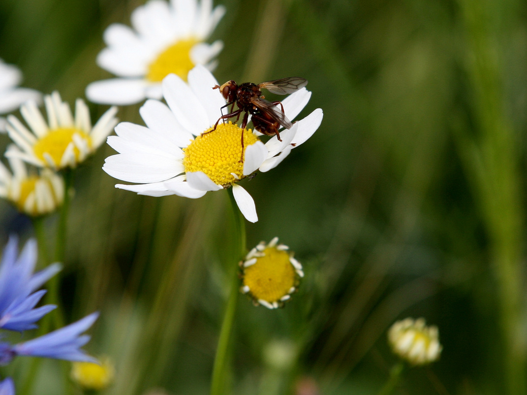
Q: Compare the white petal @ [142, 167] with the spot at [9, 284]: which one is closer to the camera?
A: the spot at [9, 284]
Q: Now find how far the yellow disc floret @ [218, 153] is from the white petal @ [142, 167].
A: 0.4 inches
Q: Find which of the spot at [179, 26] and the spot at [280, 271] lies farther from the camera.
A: the spot at [179, 26]
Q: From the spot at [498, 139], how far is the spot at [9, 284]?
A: 3.3 inches
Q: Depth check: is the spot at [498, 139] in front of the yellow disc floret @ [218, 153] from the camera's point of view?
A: no
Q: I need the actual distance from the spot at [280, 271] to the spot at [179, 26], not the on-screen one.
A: 2.5 inches
